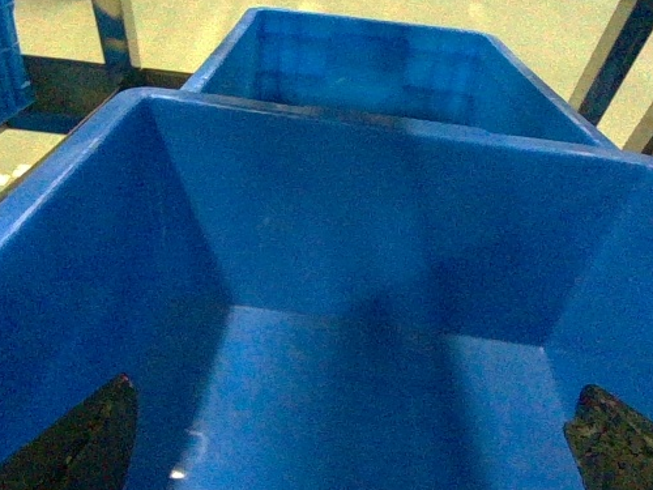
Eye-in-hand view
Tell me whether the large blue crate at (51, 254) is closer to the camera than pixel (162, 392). Yes
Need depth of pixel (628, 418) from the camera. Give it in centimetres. 8.6 centimetres
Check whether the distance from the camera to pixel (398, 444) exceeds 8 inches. Yes
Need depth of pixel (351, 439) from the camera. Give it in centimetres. 34.6 centimetres
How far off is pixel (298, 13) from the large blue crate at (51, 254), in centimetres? 58.6 centimetres
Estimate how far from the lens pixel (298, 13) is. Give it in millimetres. 722 millimetres
